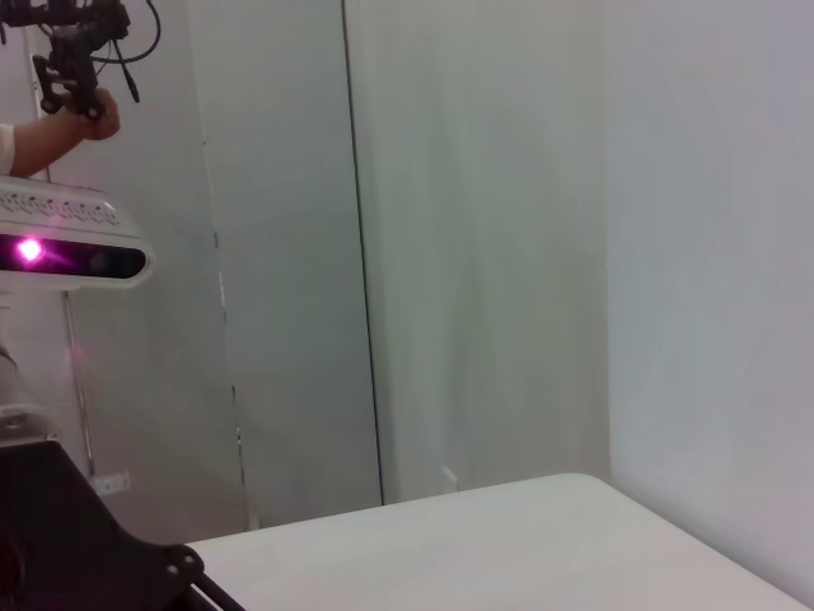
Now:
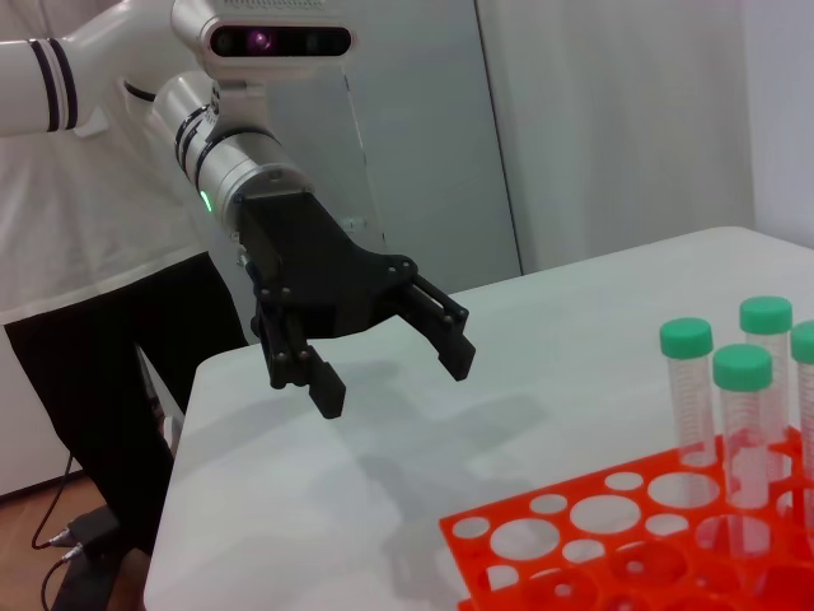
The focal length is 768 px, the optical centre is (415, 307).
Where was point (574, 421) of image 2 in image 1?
out of view
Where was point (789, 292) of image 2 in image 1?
[650, 585]
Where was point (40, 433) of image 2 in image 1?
out of view
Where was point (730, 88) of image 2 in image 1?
[594, 328]
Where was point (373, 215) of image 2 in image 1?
[224, 387]
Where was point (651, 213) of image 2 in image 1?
[511, 434]
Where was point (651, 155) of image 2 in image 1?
[513, 376]
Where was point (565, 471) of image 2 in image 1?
out of view
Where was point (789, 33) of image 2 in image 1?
[655, 293]
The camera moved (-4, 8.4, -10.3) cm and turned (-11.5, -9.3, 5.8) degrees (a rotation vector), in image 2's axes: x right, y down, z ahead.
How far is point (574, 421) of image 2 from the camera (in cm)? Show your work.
Match in image 1: out of view, so can't triangulate
Depth by eye ~ 54.6 cm
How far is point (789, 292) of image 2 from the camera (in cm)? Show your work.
Match in image 1: (650, 585)
Lens distortion: small
Without the rotation = (650, 585) rotated by (11.5, 9.3, -5.8) degrees = (800, 401)
Disparity in y = 401 - 292 = 109 px
Pixels from centre = 401 - 307 = 94 px
Depth = (focal length * move down - pixels from centre * move ahead) / disparity = (768 * 8.4 - 94 * (-10.3)) / 109 = (6451.2 - (-968.2)) / 109 = 7419.4 / 109 = 68.1 cm
